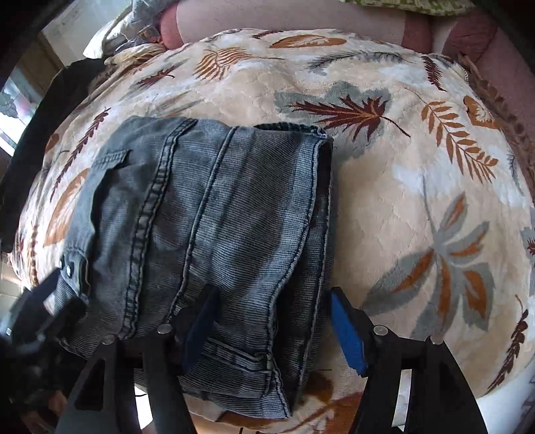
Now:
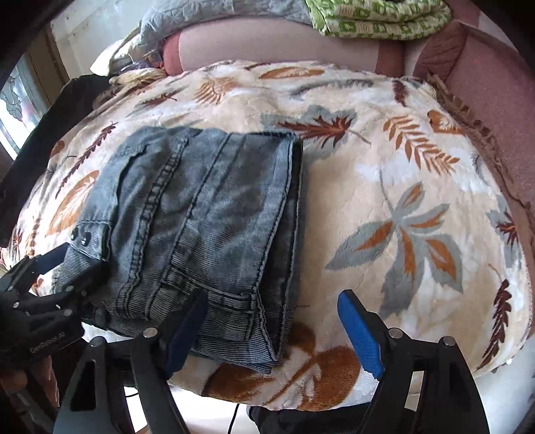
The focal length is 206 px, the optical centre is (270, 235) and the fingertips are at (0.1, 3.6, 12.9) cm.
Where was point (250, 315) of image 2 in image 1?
[266, 375]
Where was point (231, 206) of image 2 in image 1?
[239, 249]
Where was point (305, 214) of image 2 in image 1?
[334, 245]
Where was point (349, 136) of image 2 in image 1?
[385, 126]
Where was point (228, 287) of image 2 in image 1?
[240, 345]
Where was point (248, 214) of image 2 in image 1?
[261, 253]
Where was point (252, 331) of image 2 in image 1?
[268, 392]
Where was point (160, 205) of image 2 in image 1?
[151, 240]
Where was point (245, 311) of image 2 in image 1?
[261, 371]
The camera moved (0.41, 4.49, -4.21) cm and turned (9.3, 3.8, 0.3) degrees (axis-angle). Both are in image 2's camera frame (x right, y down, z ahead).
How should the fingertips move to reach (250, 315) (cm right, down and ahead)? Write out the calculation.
In image 1: (266, 375)
Lens distortion: too large to triangulate
Estimated depth ≈ 11.5 cm
Right of the camera ≈ -1.2 cm
Down from the camera ≈ 4.7 cm
Offset = (right, down, depth) - fingertips = (-1.2, 4.7, 11.5) - (0.1, 3.6, 12.9) = (-1.3, 1.1, -1.4) cm
Between the fingers? yes
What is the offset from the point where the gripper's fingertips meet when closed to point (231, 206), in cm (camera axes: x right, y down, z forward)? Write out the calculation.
In image 1: (239, 249)
Lens distortion: small
Without the rotation = (239, 249) rotated by (-9.3, -3.8, -0.3) degrees = (224, 284)
Disparity in y = 284 - 206 = 78 px
Pixels from centre = 284 - 235 = 49 px
Depth = (focal length · move down - pixels from centre · move ahead) / disparity = (206 · 4.49 - 49 · (-4.21)) / 78 = (924.94 - (-206.29)) / 78 = 1131.23 / 78 = 14.5 cm
Right of the camera = (x - centre x) · depth / focal length = (231 - 270) · 14.5 / 206 = -2.7 cm
Down from the camera = (y - centre y) · depth / focal length = (206 - 235) · 14.5 / 206 = -2.0 cm
Offset = (right, down, depth) - fingertips = (-2.7, -2.0, 14.5) - (0.1, 3.6, 12.9) = (-2.8, -5.6, 1.6) cm
Between the fingers? no
